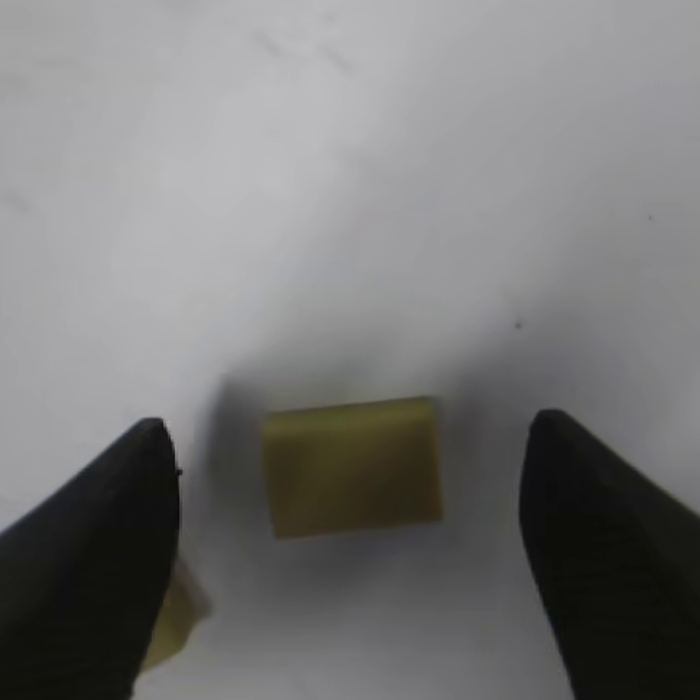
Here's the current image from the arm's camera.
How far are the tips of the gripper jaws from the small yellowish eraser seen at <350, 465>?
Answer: I'd put it at 0.4 cm.
